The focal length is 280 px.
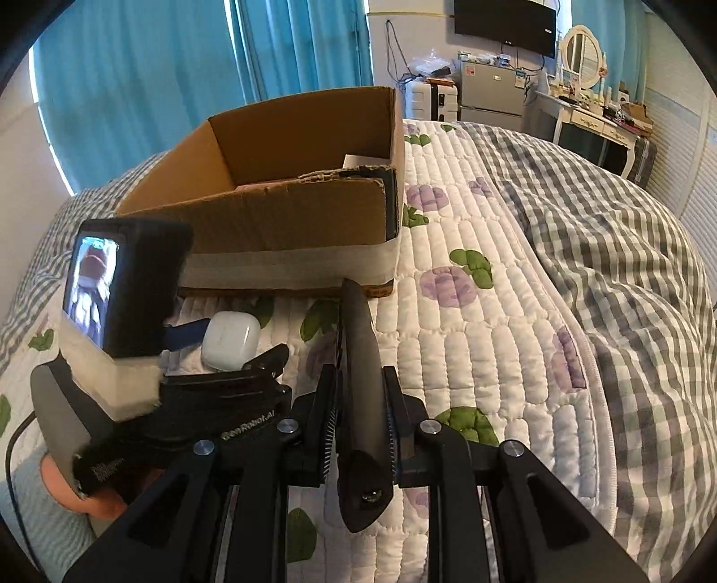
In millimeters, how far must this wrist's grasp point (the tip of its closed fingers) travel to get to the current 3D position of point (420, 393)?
49

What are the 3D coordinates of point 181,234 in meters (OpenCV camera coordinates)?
(-0.066, -0.025, 0.085)

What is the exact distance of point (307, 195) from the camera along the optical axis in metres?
0.13

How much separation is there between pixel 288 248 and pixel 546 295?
0.18 m

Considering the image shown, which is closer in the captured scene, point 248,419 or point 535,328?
point 248,419

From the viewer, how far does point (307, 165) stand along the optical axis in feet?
0.99

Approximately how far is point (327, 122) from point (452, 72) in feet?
4.88

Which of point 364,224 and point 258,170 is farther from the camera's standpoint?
point 258,170

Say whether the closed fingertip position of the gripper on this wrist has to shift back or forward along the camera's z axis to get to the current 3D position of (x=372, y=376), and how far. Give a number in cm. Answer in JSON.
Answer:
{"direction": "back", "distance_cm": 3.0}

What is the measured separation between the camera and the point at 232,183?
12.45 inches

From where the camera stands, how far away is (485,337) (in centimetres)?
16.3

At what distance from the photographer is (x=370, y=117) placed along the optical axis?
0.25 meters

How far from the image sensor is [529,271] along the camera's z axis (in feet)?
0.62

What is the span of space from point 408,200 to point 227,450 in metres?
0.27

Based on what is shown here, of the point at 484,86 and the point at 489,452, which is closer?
the point at 489,452

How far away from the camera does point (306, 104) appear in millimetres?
235

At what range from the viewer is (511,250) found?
0.21 metres

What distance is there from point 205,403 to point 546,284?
23.1cm

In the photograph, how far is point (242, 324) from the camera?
0.20 m

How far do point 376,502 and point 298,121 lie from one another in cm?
32.6

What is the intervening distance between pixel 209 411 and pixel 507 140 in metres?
0.45

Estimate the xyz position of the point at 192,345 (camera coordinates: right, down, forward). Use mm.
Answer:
(-148, 39, 211)

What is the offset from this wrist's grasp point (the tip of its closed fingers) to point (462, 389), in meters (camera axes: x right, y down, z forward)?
(0.060, 0.015, 0.020)

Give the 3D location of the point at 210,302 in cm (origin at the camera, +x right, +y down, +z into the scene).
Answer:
(-13.8, 0.1, 23.2)

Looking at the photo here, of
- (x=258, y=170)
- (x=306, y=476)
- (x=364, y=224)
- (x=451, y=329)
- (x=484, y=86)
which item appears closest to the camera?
(x=306, y=476)

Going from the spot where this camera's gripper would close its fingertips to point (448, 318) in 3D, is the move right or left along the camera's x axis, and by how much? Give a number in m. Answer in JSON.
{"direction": "right", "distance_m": 0.060}

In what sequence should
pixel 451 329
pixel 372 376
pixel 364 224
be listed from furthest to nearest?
pixel 451 329
pixel 364 224
pixel 372 376
